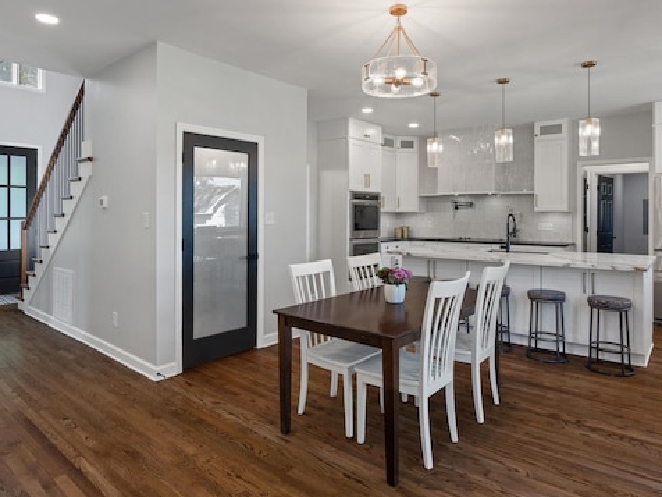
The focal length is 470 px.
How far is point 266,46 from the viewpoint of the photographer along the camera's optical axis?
3.69 metres

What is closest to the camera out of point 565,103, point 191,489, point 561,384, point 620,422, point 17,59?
point 191,489

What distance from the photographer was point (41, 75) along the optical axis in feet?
24.4

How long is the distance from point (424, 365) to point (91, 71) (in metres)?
4.17

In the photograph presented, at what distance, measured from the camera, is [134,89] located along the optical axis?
155 inches

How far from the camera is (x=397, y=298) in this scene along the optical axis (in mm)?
2974

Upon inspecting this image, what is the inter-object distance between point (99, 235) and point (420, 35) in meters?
3.36

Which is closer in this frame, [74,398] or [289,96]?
[74,398]

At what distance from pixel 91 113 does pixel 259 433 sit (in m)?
3.60

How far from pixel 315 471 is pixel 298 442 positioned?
0.31 meters

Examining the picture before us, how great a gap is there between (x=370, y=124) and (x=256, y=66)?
281cm

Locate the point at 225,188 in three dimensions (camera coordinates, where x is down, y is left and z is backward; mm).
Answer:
(-544, 950, -4234)

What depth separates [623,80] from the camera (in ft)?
14.7

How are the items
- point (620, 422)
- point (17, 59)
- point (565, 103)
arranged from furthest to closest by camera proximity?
point (565, 103) → point (17, 59) → point (620, 422)

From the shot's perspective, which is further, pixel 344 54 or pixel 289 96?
pixel 289 96

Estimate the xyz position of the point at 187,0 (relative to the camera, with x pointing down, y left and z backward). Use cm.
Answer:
(-156, 91, -293)

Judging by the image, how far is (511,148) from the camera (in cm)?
423

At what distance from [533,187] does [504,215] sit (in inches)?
28.3

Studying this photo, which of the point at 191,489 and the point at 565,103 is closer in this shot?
the point at 191,489

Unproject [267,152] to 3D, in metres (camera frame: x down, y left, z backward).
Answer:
(-0.94, 0.61, -4.54)

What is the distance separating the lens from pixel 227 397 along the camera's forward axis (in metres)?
3.36

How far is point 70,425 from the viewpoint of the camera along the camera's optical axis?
9.59ft

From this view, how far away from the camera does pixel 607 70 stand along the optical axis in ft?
13.7
